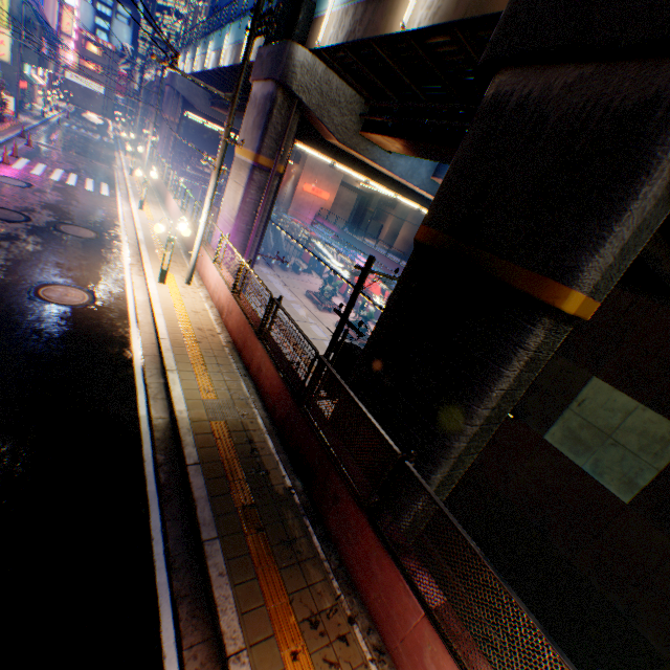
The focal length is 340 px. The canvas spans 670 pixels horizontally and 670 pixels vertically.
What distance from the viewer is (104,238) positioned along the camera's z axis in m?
13.6

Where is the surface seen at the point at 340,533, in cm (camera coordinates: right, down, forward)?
(9, 320, 541)

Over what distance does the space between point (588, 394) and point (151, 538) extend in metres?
14.0

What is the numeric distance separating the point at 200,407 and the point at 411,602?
5105 mm

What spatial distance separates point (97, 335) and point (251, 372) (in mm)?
3762

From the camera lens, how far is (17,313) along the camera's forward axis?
768cm

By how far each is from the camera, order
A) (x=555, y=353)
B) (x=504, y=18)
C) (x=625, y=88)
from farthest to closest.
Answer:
(x=555, y=353) → (x=504, y=18) → (x=625, y=88)

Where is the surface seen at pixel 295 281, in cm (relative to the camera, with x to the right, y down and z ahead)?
(-483, -663, 4122)

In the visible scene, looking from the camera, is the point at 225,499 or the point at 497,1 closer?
the point at 225,499

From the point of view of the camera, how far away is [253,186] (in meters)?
15.3

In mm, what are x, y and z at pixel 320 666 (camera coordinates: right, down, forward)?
(-172, 4026, 4070)

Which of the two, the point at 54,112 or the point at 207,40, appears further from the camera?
the point at 54,112

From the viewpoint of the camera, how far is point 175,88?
36.0 metres

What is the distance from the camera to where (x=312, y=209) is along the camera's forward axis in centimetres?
5041

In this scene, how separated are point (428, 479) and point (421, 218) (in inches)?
2427

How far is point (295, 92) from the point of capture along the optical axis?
13.6m

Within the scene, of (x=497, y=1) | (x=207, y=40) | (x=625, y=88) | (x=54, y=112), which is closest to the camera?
(x=625, y=88)

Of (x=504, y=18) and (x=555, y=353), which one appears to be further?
(x=555, y=353)

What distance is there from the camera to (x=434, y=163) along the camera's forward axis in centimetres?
1861

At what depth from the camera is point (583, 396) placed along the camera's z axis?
484 inches

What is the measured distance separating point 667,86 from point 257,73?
52.4 feet

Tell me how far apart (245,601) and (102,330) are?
23.4ft

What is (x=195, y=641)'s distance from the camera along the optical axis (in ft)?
13.0
